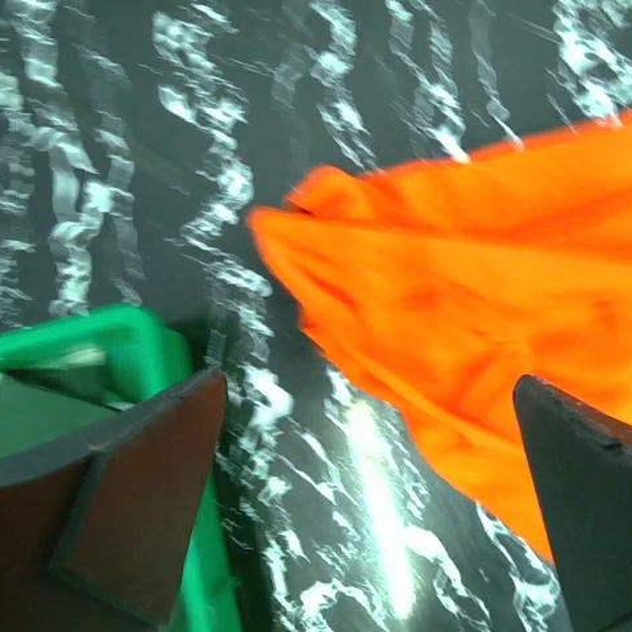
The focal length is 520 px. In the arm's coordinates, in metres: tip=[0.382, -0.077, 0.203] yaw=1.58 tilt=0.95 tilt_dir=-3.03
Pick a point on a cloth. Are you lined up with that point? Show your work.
Cloth: at (612, 263)
Where the gripper would land if lowered straight down: (409, 373)
Gap right in the image ≈ 0.122 m
Gap up in the image ≈ 0.067 m
Image right, in the arm's axes = (cos(yaw), sin(yaw)) = (cos(1.58), sin(1.58)) = (-0.009, 1.000)
Image up, in the arm's axes = (-sin(yaw), cos(yaw)) = (-1.000, -0.009)
Move = gap right × image right + gap up × image up = 0.122 × (-0.009, 1.000) + 0.067 × (-1.000, -0.009) = (-0.068, 0.121) m
New position = tip + move = (0.382, -0.077) + (-0.068, 0.121) = (0.314, 0.044) m
Distance to move = √((-0.068)² + 0.121²) = 0.139 m
Lined up (within 0.02 m)? 0.139 ≥ 0.02, so no
